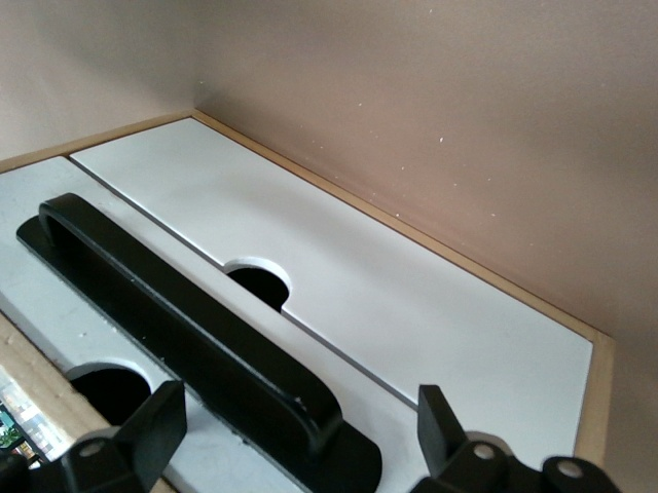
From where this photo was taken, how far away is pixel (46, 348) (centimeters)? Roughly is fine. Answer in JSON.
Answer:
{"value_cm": 16}
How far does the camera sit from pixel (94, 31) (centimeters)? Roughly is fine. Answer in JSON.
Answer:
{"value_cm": 36}
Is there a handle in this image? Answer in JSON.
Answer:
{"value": true}
